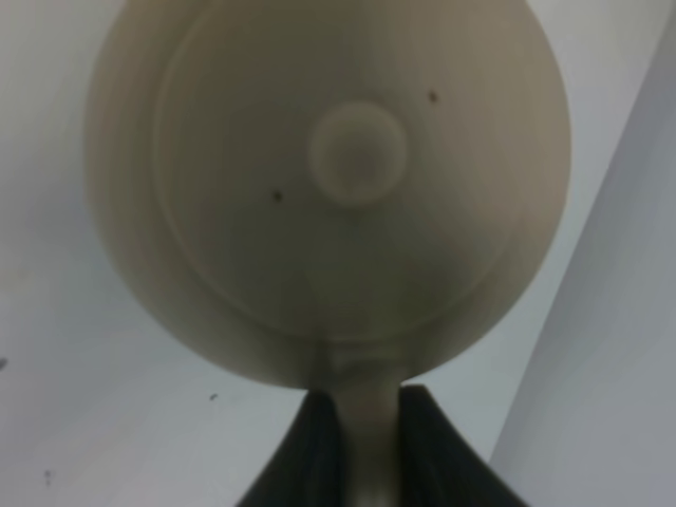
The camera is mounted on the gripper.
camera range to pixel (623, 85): 349 mm
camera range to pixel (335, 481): 98 mm
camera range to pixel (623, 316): 445 mm
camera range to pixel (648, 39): 342 mm
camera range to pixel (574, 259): 437 mm
